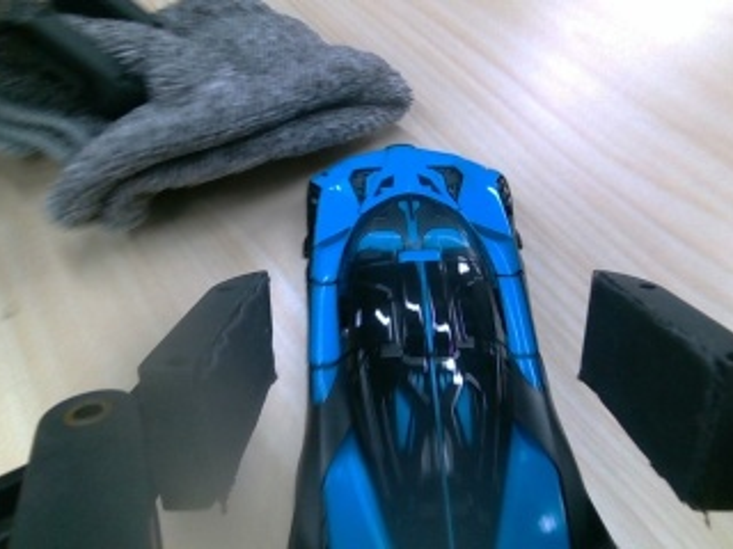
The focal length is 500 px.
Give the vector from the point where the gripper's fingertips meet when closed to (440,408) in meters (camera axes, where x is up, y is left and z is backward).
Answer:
(-0.025, -0.005, -0.004)

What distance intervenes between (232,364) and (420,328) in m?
0.057

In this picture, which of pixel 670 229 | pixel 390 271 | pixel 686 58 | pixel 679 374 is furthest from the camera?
pixel 686 58

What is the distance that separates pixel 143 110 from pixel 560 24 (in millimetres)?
204

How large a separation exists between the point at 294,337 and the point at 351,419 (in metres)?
0.049

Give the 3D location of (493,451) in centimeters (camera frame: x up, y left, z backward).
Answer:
(-4.1, -2.9, -11.3)

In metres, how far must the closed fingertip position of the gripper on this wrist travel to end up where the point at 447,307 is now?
0.017

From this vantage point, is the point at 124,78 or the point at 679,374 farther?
the point at 124,78

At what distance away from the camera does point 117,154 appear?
0.154 m

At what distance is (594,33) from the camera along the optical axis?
0.243 m

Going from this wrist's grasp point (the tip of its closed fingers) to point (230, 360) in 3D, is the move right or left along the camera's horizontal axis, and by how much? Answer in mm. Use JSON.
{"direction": "left", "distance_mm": 34}

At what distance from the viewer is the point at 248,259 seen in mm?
178

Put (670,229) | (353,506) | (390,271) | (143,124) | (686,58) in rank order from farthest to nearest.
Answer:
(686,58), (670,229), (143,124), (390,271), (353,506)

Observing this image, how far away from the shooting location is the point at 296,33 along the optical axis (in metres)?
0.196

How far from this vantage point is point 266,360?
0.096 meters

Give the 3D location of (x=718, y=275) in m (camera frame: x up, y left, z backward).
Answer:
(0.000, -0.122, -0.168)

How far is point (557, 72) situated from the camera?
22.8 cm

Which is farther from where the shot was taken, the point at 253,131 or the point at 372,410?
the point at 253,131

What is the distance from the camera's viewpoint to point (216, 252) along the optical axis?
180mm

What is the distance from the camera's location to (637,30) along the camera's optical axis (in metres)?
0.242

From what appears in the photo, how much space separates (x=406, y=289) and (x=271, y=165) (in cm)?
9.9

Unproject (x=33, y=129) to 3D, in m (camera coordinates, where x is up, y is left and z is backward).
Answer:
(0.051, 0.116, -0.176)

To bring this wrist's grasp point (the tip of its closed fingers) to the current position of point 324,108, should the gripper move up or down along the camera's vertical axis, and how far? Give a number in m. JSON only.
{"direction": "up", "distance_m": 0.067}

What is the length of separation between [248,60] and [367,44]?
8.4 centimetres

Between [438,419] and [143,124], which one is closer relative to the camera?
[438,419]

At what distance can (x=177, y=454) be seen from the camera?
2.73 inches

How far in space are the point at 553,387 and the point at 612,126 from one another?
123mm
